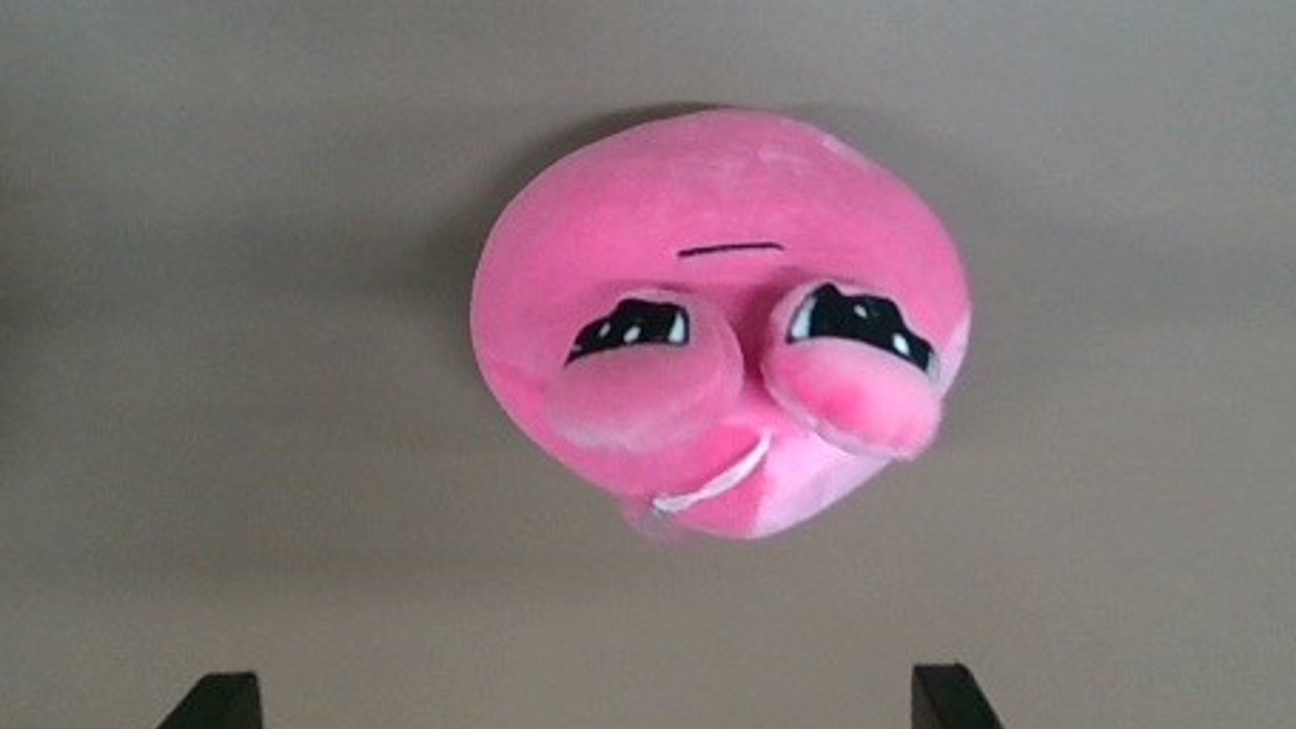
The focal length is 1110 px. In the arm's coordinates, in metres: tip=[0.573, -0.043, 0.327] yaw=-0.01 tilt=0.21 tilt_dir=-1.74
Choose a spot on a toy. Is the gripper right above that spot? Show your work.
Toy: at (722, 308)
Where the gripper would land: (639, 296)
Gap right in the picture ≈ 0.026 m
Gap up in the picture ≈ -0.006 m
Picture right, in the arm's axes = (cos(yaw), sin(yaw)) = (cos(-0.01), sin(-0.01)) = (1.000, -0.010)
Picture up, in the arm's axes = (-sin(yaw), cos(yaw)) = (0.010, 1.000)
Move = gap right · picture right + gap up · picture up = 0.026 · (1.000, -0.010) + (-0.006) · (0.010, 1.000) = (0.026, -0.006) m
New position = tip + move = (0.573, -0.043) + (0.026, -0.006) = (0.599, -0.049) m
Length of the move = √(0.026² + (-0.006)²) = 0.027 m
Lined up (within 0.02 m)? 0.027 ≥ 0.02, so no
